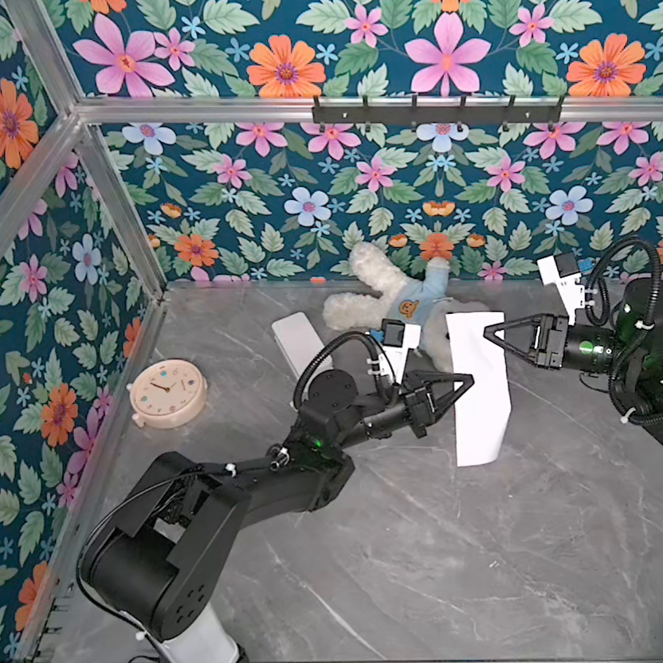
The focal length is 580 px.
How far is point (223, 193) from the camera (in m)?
1.086
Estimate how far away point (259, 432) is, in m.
1.008
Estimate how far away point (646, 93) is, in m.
0.942
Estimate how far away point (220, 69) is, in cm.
90.8
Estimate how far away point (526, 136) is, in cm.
100.9
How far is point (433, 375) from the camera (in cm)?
74.8
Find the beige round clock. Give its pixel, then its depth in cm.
(165, 393), 102.3 cm
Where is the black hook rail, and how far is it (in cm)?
(366, 114), 93.5 cm
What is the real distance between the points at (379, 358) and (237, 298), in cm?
56.8
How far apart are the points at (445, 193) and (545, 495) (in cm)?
57.1
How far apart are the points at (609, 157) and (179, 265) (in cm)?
87.6
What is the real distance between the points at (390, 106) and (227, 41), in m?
0.261
